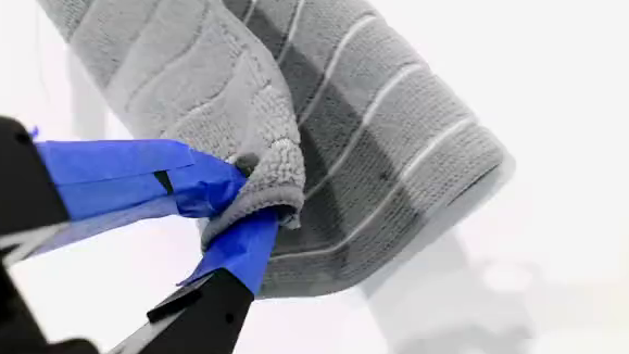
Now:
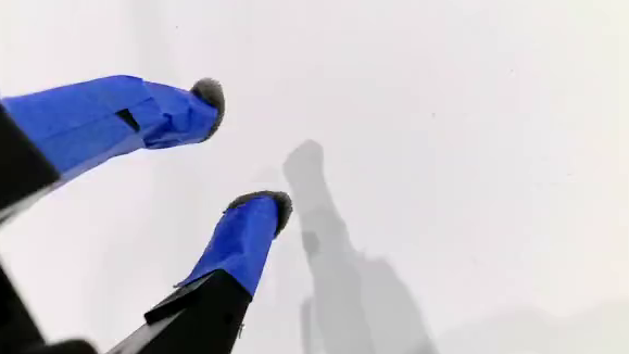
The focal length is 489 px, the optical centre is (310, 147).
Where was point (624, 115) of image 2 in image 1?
out of view
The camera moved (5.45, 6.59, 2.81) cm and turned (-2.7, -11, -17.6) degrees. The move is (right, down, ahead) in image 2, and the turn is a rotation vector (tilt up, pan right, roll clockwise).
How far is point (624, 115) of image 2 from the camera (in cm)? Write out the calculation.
Same point in image 1: out of view, so can't triangulate
Depth by eye: about 10.2 cm
